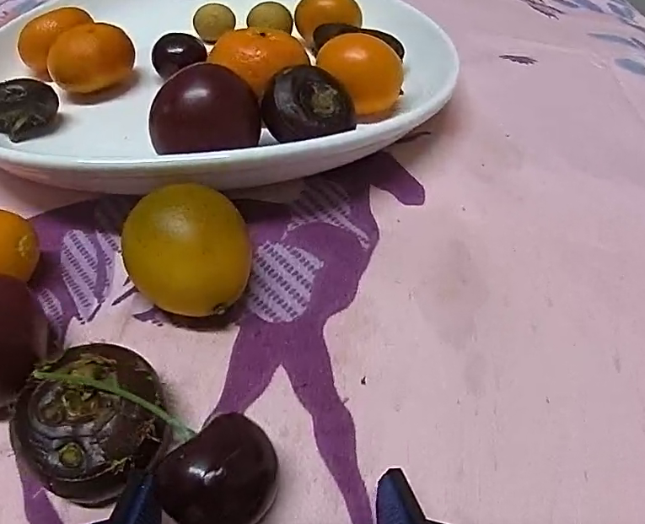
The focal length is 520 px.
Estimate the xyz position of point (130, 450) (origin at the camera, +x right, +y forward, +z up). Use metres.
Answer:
(-0.043, 0.105, -0.041)

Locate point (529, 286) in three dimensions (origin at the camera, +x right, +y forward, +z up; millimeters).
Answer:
(72, 171, -6)

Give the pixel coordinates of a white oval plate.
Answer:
[99,156]

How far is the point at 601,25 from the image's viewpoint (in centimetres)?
40.8

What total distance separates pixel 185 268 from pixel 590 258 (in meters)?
0.149

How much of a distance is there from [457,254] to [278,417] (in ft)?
0.287

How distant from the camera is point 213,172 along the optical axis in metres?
0.155

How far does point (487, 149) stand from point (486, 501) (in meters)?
0.160

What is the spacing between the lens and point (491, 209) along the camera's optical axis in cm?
19.8

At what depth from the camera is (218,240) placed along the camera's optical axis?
0.140 metres

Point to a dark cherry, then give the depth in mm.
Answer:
(218,489), 98 mm

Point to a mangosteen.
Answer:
(92, 434)

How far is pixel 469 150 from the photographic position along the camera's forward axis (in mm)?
225

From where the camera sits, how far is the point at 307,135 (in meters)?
0.183

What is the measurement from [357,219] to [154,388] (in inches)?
3.82

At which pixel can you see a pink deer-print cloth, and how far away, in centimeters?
(562, 283), 17.4 centimeters

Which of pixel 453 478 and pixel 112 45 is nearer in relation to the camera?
pixel 453 478

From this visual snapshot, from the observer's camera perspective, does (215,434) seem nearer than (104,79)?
Yes

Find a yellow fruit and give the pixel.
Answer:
(187, 249)

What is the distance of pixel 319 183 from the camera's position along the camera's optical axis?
19.9 centimetres

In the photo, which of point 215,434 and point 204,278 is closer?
point 215,434

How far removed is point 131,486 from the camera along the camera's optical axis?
0.097m
